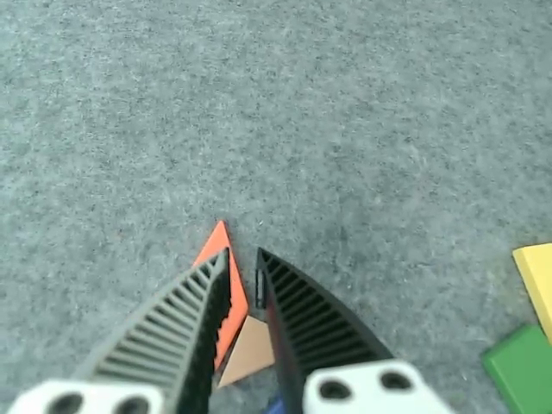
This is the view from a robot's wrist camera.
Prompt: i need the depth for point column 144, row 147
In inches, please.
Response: approx. 8.8 in

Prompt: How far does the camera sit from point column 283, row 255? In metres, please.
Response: approx. 0.207 m

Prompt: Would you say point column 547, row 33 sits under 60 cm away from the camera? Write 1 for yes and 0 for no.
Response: 1

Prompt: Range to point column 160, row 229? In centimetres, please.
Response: approx. 20.5 cm

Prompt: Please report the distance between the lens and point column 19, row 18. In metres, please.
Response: approx. 0.247 m

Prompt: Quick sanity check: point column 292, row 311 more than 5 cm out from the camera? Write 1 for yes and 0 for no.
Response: 1

